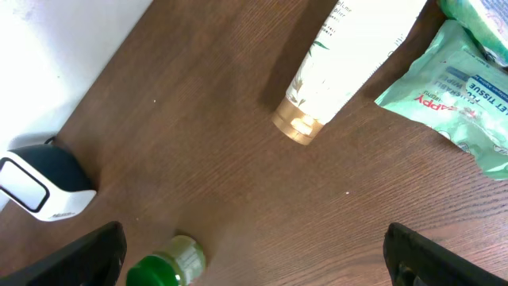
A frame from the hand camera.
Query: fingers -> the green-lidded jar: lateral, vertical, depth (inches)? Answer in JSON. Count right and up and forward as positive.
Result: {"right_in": -3.8, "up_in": -7.7, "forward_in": 5.8}
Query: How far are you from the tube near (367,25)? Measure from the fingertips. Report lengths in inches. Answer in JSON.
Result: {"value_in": 7.7}
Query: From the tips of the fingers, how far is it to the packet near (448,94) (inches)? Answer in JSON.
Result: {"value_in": 7.6}
